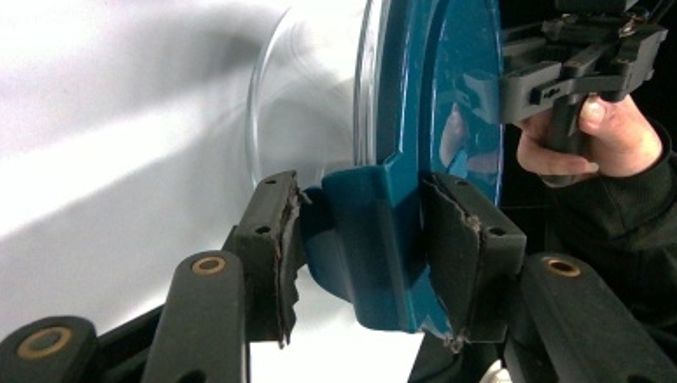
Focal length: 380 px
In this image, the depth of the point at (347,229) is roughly 9.3cm.
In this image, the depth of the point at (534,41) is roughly 24.5cm.
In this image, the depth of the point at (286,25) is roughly 20.7cm.
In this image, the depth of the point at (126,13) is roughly 14.0cm.
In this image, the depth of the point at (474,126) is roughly 17.6cm.
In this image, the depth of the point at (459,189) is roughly 9.1cm.
